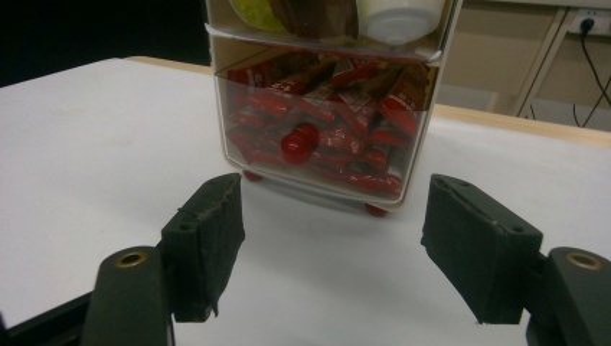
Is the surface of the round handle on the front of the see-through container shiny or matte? Shiny and smooth
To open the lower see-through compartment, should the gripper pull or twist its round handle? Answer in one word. Pull
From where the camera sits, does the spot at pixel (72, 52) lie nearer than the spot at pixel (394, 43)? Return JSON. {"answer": false}
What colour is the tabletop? White
